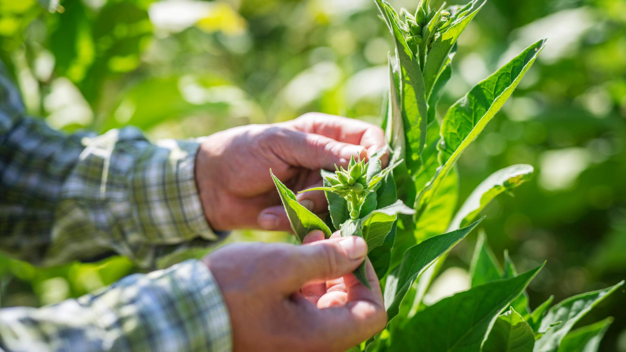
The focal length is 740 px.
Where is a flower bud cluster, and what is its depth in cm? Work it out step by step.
Position in the image: (353, 184)
Opposite edges: (304, 190), (401, 161)
Apparent span = √((401 - 304)² + (190 - 161)²) = 101 px
Real span ≈ 6.4 cm
Distance = focal length × real span / apparent span = 740 × 6.4 / 101 = 46.9 cm
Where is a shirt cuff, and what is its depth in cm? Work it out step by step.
Position in the image: (170, 195)
Opposite edges: (162, 141), (176, 243)
Apparent span = √((176 - 162)² + (243 - 141)²) = 103 px
Real span ≈ 9.8 cm
Distance = focal length × real span / apparent span = 740 × 9.8 / 103 = 70.4 cm
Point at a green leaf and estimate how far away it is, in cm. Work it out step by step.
Position in the image: (476, 114)
Opposite edges: (415, 208), (543, 39)
Apparent span = √((543 - 415)² + (208 - 39)²) = 212 px
Real span ≈ 14.1 cm
Distance = focal length × real span / apparent span = 740 × 14.1 / 212 = 49.2 cm
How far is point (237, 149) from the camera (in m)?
0.648
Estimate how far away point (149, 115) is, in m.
0.950
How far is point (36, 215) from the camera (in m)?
0.742
